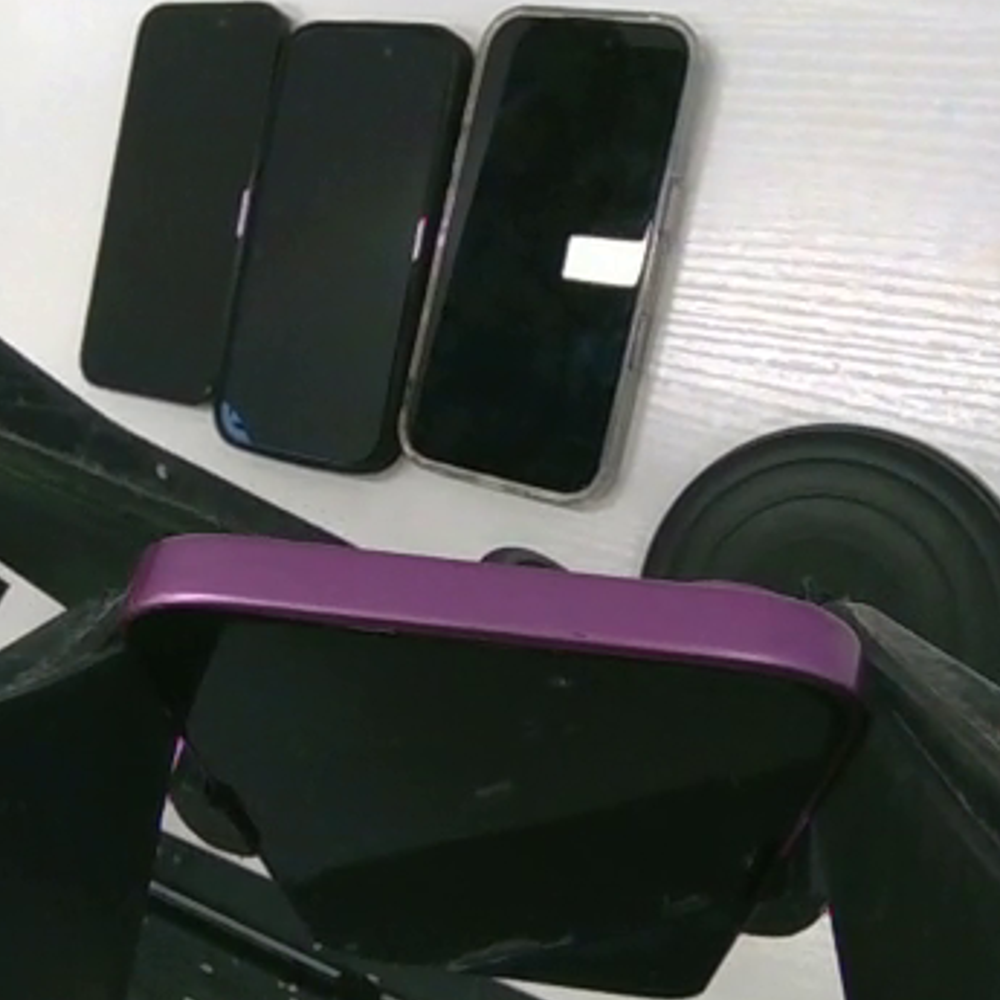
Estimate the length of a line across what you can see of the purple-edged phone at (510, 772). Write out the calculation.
Real size ≈ 6.3 cm
Opposite edges: (188, 740), (814, 803)
Apparent size = sqrt((814 - 188)^2 + (803 - 740)^2) = 629 px
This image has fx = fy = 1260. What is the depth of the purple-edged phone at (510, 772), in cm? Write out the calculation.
Distance = focal length * real size / apparent size = 1260 * 6.3 / 629 = 12.6 cm
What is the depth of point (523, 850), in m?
0.137
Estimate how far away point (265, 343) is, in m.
0.438
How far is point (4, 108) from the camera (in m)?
0.514
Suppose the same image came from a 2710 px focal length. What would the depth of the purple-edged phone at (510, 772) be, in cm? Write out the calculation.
Distance = focal length * real size / apparent size = 2710 * 6.3 / 629 = 27.1 cm
